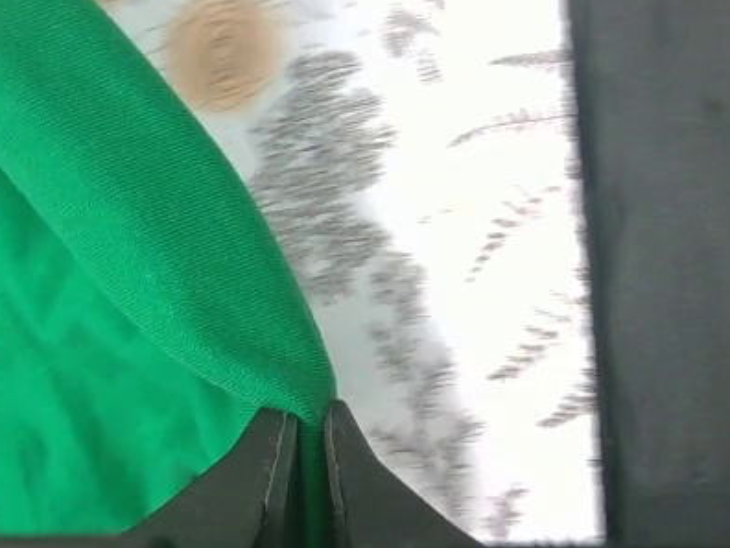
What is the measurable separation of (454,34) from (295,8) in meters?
0.052

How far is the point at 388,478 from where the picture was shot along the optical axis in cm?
9.7

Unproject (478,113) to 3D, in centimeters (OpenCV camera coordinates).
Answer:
(3.4, -4.8, 22.6)

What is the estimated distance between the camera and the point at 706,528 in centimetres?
20.5

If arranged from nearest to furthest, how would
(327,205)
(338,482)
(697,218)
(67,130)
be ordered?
(338,482)
(67,130)
(697,218)
(327,205)

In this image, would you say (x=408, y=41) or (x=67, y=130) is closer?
(x=67, y=130)

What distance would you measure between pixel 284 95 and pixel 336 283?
0.064 meters

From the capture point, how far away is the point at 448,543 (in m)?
0.075

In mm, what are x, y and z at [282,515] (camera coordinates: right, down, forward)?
(-11, 33, 95)

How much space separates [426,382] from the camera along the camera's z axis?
0.729 feet

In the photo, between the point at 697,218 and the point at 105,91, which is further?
the point at 697,218

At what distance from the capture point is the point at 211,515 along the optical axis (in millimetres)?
82

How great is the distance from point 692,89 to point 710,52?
0.011m

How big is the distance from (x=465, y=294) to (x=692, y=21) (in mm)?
100

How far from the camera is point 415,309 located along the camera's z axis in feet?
0.737

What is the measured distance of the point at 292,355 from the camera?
0.141m

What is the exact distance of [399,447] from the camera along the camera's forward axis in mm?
222

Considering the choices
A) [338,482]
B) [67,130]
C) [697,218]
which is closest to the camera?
[338,482]

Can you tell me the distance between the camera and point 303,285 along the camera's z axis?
0.232 meters

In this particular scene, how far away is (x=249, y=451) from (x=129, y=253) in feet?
0.224

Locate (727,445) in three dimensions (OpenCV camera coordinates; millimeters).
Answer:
(101, 48, 206)
